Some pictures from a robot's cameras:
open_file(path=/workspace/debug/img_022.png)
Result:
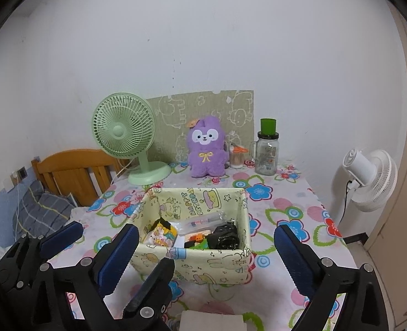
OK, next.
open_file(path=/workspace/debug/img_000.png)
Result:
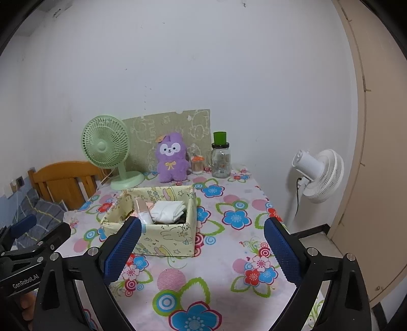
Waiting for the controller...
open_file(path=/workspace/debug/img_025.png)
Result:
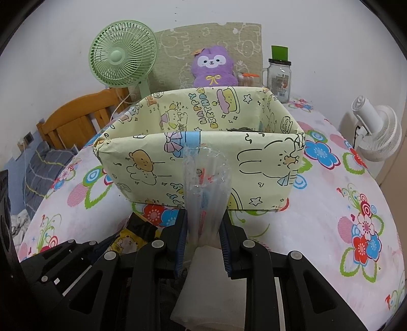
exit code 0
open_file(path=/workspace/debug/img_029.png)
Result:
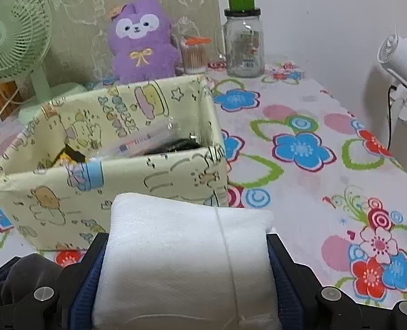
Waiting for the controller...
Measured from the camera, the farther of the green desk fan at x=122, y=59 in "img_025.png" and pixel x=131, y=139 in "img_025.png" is the green desk fan at x=122, y=59 in "img_025.png".
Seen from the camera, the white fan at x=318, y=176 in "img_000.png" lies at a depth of 60 centimetres.
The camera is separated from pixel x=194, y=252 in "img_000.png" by 30 centimetres.
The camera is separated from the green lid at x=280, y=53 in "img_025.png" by 31 centimetres.
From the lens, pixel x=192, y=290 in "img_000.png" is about 23 centimetres away.
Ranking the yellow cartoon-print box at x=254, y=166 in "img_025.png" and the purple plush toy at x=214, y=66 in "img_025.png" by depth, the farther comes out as the purple plush toy.
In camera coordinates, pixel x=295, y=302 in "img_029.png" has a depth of 7 centimetres.
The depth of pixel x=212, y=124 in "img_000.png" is 70 centimetres.
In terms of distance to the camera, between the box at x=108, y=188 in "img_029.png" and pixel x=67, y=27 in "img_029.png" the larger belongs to pixel x=67, y=27 in "img_029.png".
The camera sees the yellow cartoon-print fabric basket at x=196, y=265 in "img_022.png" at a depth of 20 centimetres.
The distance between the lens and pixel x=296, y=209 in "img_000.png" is 72 centimetres.
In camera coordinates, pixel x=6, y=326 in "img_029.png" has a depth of 6 centimetres.
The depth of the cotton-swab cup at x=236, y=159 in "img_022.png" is 60 centimetres.
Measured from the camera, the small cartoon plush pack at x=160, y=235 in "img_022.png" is 29 centimetres away.
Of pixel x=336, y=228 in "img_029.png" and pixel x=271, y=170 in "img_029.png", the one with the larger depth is pixel x=271, y=170 in "img_029.png".
